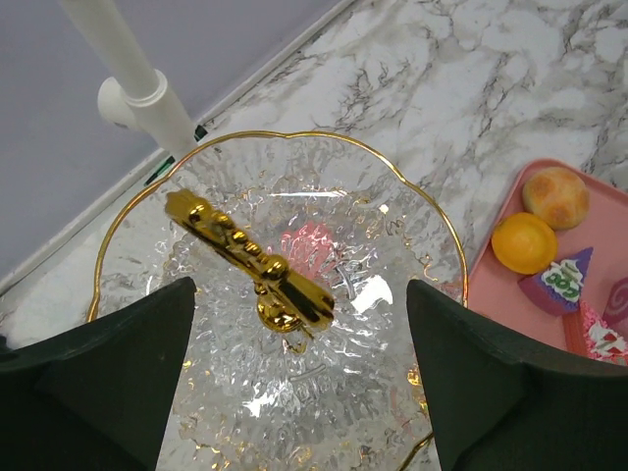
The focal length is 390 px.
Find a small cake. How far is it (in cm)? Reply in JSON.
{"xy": [554, 195], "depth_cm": 38.4}
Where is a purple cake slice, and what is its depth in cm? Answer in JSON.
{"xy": [554, 288], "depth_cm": 36.0}
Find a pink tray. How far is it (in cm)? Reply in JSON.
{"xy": [496, 296], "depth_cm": 39.4}
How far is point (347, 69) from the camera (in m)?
0.48
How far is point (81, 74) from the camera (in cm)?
33.4
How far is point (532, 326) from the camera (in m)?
0.39
